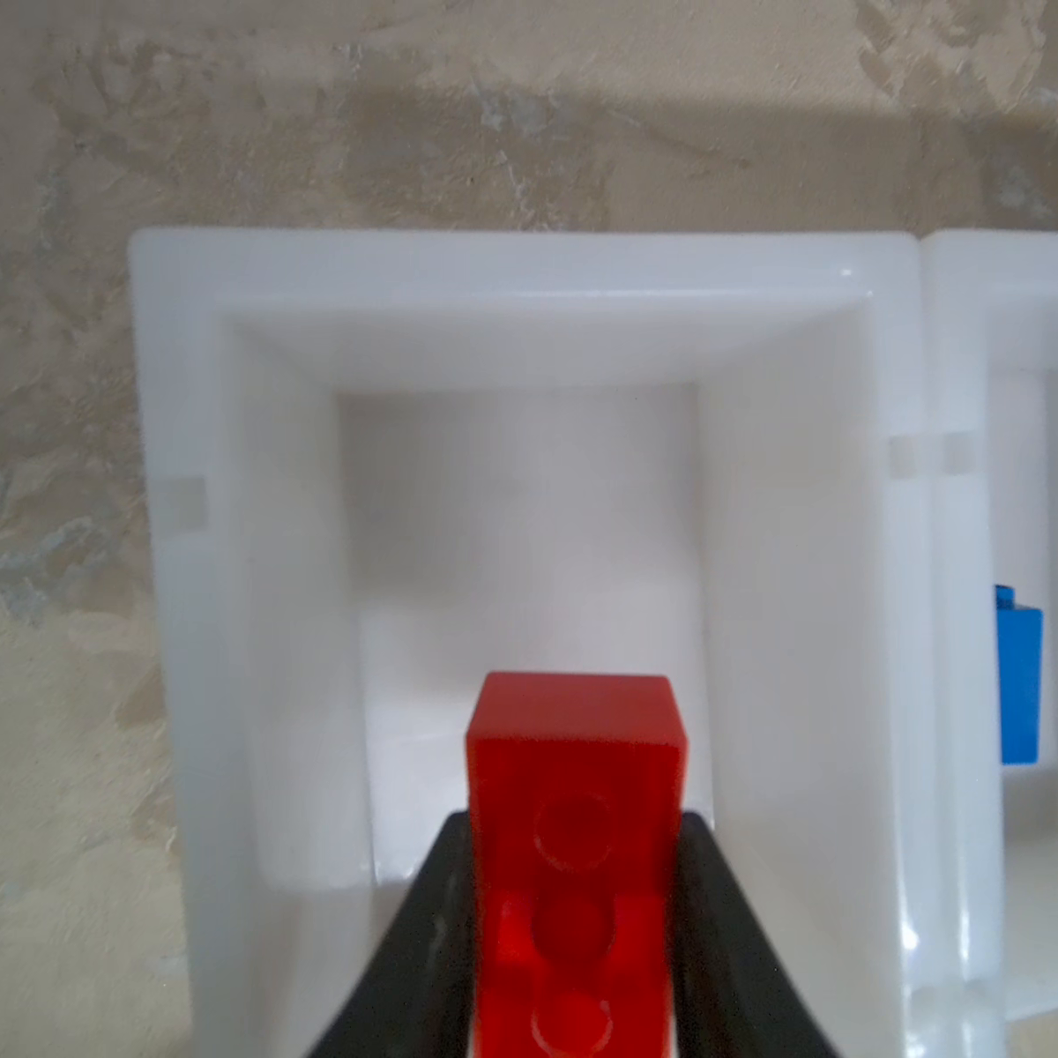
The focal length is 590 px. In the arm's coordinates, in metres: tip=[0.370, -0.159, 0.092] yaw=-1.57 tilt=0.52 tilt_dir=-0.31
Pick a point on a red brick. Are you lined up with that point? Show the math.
Red brick: pixel (577, 733)
Going straight down, the gripper lands at: (578, 855)
Error right in the image ≈ -0.003 m
Error up in the image ≈ 0.023 m
Image right, in the arm's axes = (cos(yaw), sin(yaw)) = (cos(-1.57), sin(-1.57)) = (0.001, -1.000)
Image up, in the arm's axes = (-sin(yaw), cos(yaw)) = (1.000, 0.001)
Move = error right × image right + error up × image up = -0.003 × (0.001, -1.000) + 0.023 × (1.000, 0.001) = (0.023, 0.003) m
New position = tip + move = (0.370, -0.159) + (0.023, 0.003) = (0.393, -0.156) m
Distance to move = √(0.023² + 0.003²) = 0.023 m
Lined up (within 0.02 m)? 0.023 ≥ 0.02, so no
